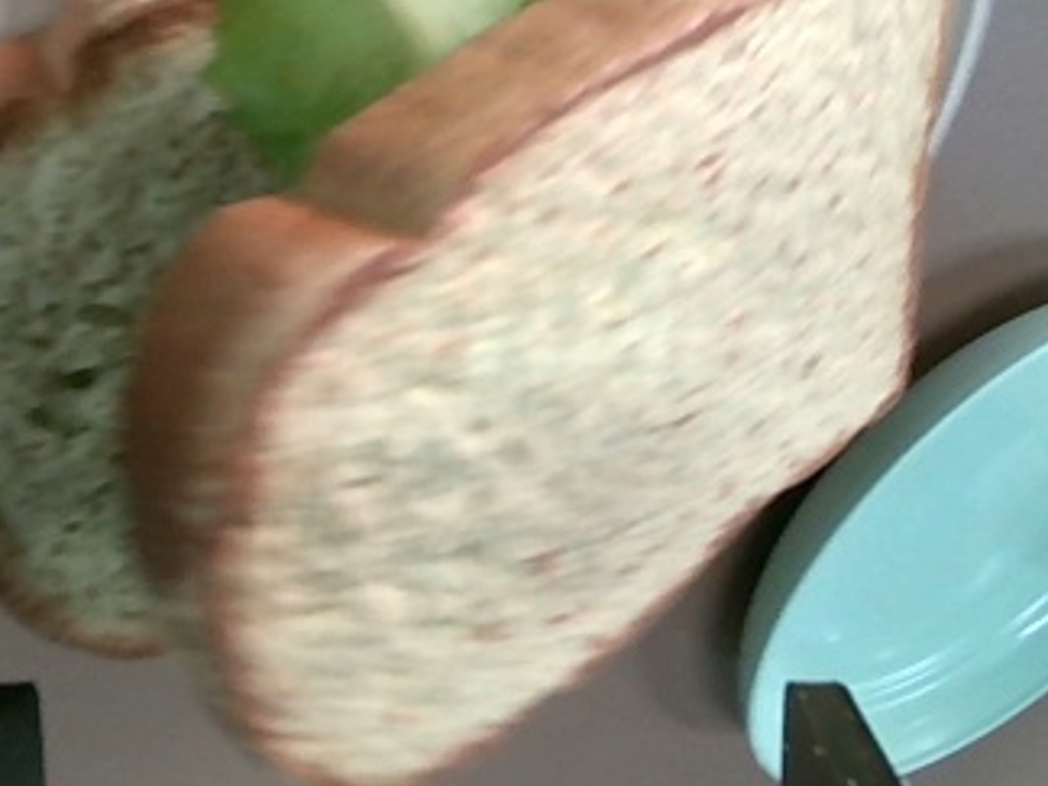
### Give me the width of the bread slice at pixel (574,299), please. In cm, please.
11.0 cm.

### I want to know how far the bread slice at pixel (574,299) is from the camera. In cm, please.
13.2 cm.

